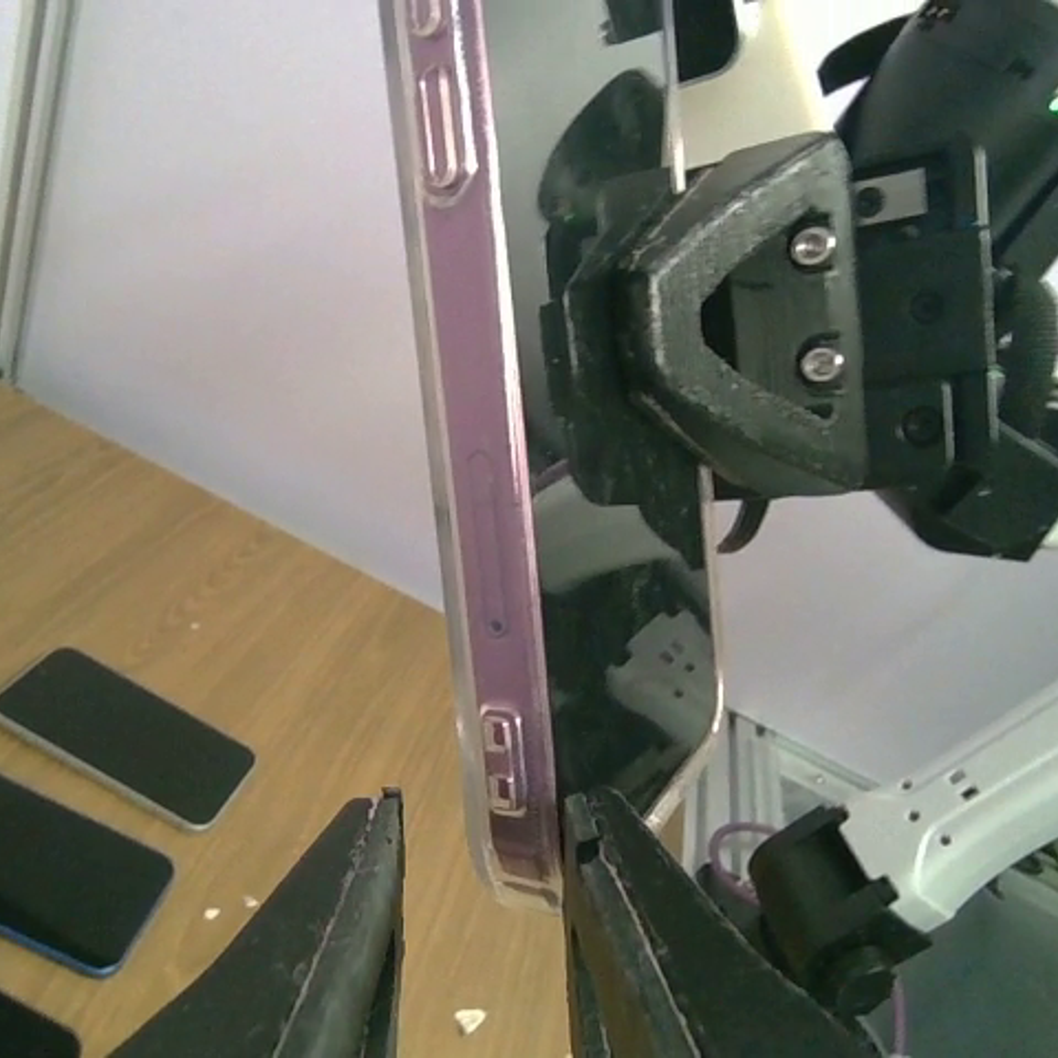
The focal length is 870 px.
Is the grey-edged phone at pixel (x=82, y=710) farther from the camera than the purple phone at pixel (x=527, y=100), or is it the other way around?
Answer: The grey-edged phone.
